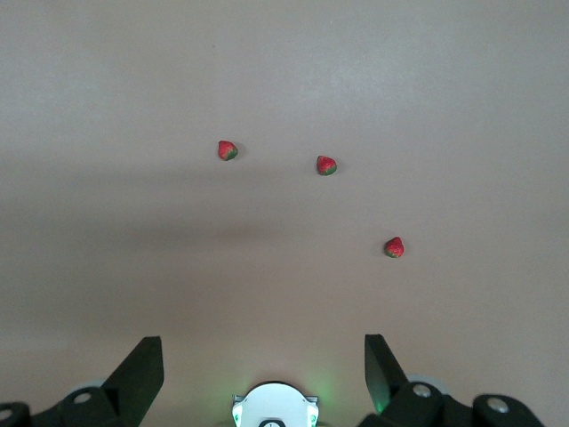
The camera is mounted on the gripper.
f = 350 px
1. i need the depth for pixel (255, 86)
about 22.9 inches
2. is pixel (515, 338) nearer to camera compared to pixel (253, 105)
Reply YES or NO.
NO
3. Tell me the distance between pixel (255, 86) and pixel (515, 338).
about 28.1 inches
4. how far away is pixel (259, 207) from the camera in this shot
about 25.3 inches
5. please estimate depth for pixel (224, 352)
about 28.8 inches
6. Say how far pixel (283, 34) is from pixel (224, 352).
about 24.7 inches
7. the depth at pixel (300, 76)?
about 22.6 inches
